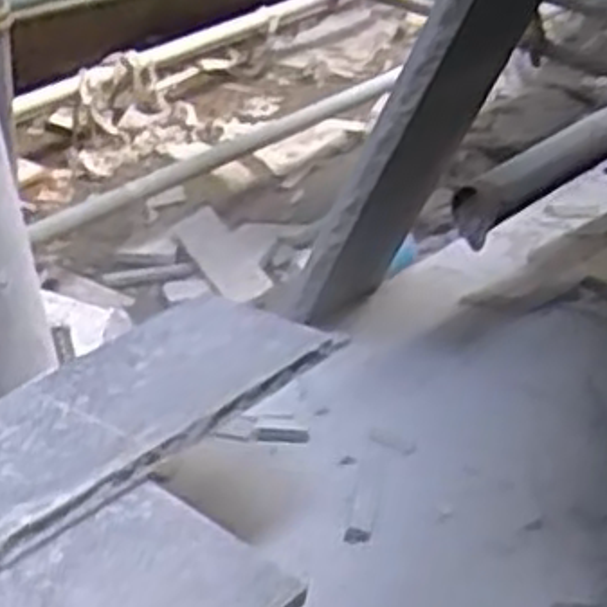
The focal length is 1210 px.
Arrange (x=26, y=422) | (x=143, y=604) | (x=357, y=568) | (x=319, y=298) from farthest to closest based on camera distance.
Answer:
(x=319, y=298), (x=357, y=568), (x=26, y=422), (x=143, y=604)

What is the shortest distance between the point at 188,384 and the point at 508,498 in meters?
0.312

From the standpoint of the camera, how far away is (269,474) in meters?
1.027

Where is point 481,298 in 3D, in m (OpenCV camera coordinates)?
(0.187, -0.005, 1.305)

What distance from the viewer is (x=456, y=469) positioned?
1042 millimetres

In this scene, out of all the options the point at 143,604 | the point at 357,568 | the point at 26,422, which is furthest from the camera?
the point at 357,568

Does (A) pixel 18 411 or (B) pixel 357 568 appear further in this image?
(B) pixel 357 568

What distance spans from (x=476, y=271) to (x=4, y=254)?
20.31 inches

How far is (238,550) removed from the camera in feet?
2.424

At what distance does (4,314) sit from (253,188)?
169.9 cm

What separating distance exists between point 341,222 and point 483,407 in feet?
0.701

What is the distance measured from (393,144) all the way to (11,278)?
45.9cm

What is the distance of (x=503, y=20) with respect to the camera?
1004 millimetres

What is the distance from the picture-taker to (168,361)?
89.1cm

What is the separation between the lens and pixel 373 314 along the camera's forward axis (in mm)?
1318

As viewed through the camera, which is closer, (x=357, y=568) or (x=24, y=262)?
(x=357, y=568)

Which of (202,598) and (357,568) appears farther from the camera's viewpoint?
(357,568)

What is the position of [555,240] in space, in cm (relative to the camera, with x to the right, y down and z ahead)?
(28.2, -7.1, 139.5)

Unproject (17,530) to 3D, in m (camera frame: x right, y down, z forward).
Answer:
(-0.173, 0.137, 0.716)

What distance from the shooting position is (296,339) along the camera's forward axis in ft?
2.948

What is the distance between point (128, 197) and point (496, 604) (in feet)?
6.261

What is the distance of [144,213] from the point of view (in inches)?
105.98

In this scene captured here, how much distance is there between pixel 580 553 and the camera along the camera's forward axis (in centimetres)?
94.4
